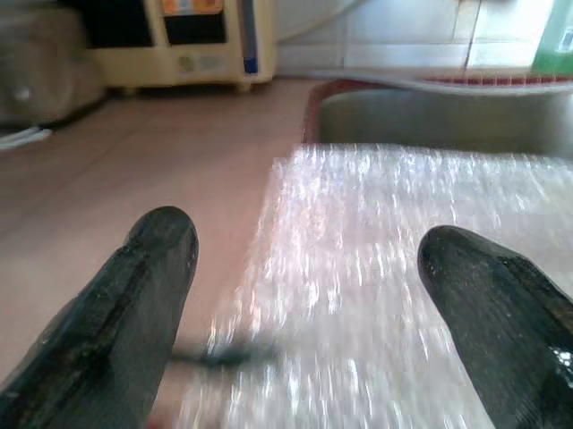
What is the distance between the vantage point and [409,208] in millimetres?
199

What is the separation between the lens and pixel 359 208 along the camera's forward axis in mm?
203

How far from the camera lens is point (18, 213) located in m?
0.259

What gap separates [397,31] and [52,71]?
1.516ft

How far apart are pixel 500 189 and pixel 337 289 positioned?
0.120 meters

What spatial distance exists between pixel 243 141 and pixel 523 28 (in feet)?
1.578

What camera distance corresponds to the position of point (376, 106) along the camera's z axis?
515mm

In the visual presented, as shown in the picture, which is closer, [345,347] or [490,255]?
[490,255]

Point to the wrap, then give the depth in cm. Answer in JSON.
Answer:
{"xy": [375, 268], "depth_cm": 16.7}

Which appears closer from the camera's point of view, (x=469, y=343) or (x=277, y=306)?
(x=469, y=343)

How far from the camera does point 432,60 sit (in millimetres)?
562

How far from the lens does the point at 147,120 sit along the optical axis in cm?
40.2

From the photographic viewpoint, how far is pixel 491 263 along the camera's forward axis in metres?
0.074

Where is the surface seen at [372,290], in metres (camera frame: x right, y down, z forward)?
(0.036, 0.033, 0.157)

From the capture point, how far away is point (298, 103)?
0.439 meters

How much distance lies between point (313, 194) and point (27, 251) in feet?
0.597

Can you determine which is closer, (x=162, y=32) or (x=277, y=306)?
(x=277, y=306)

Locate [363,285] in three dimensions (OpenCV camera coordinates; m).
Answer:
(0.033, 0.032, 0.160)
